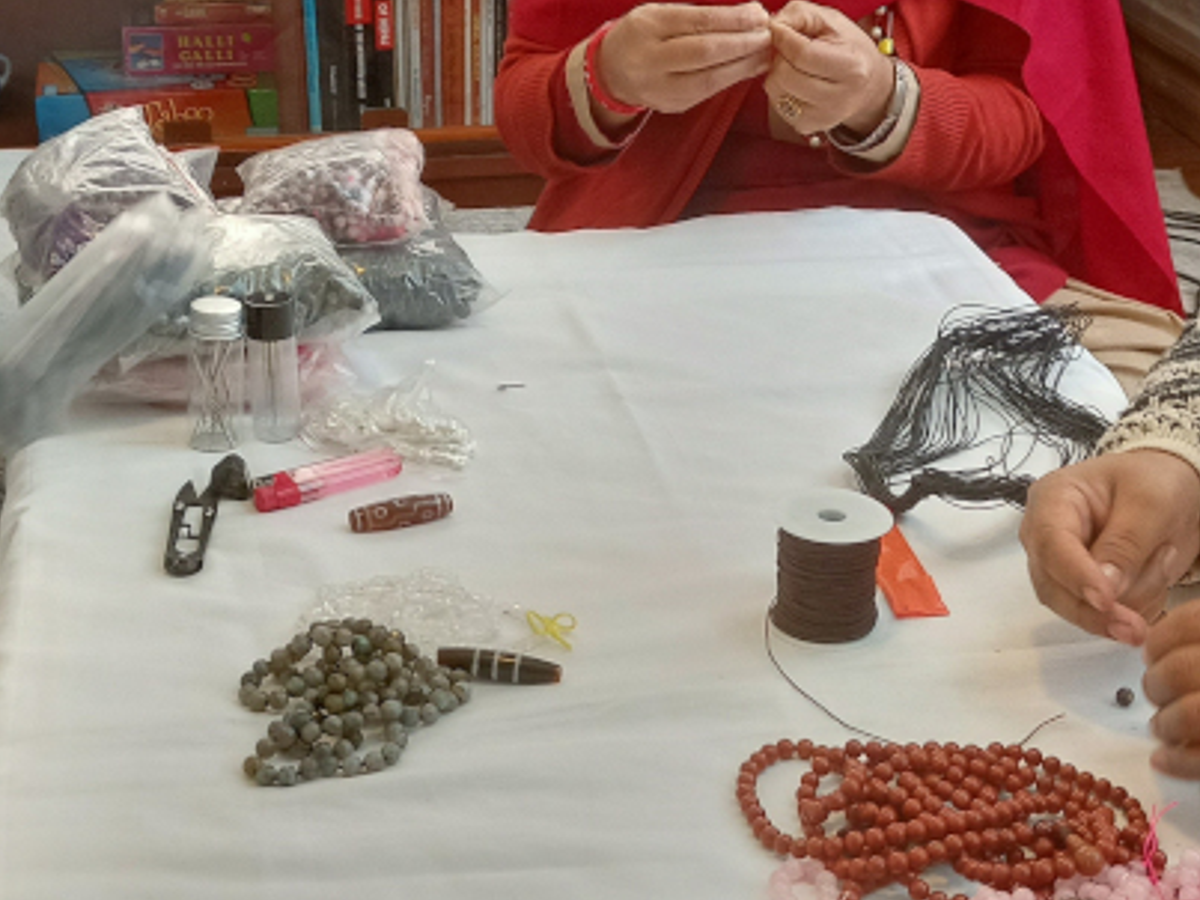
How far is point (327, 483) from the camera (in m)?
1.152
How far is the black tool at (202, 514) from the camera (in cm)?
111.0
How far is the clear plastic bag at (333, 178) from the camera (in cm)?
138.9
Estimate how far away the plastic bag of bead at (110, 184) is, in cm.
132.1
